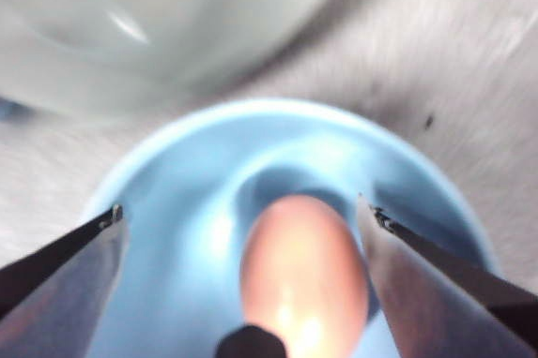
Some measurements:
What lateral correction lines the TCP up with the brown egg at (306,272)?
right by 1.9 centimetres

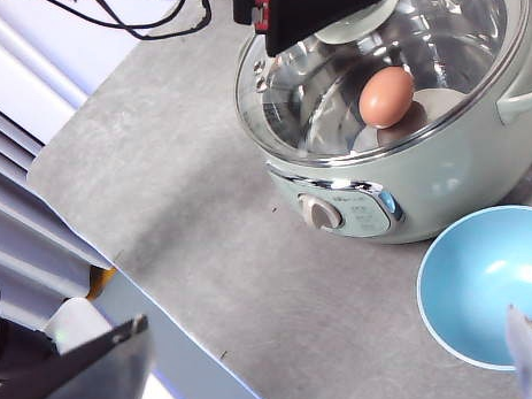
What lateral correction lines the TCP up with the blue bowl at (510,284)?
right by 13.4 centimetres

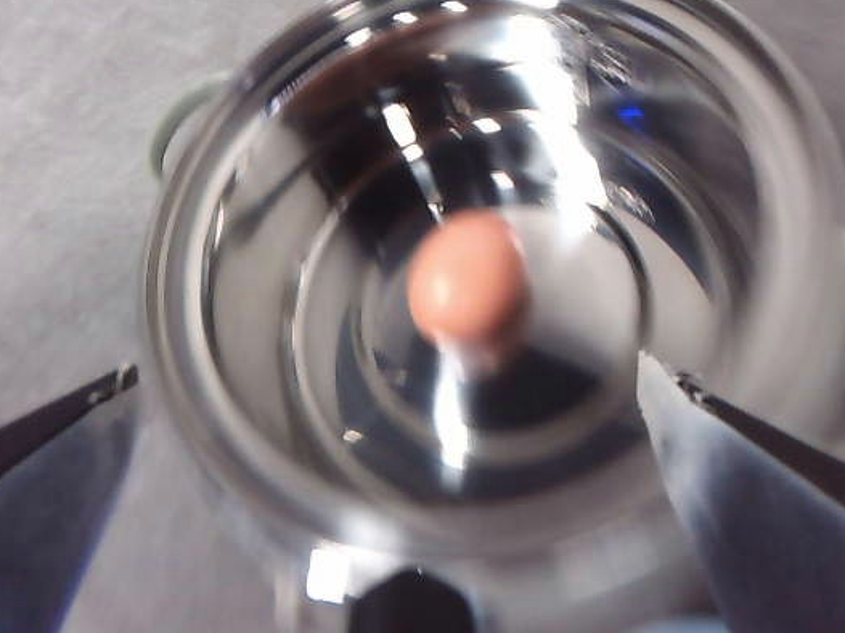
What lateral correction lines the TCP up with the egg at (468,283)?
right by 2.7 centimetres

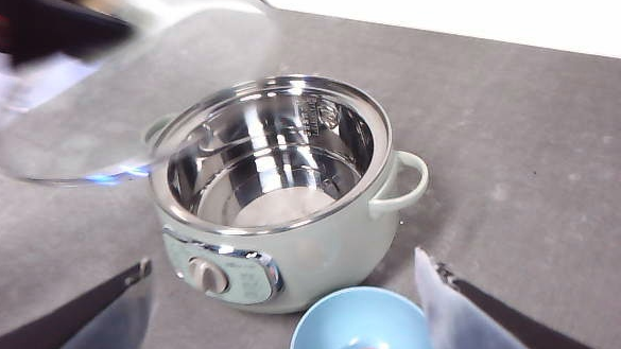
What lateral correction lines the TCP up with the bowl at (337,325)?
right by 4.2 centimetres

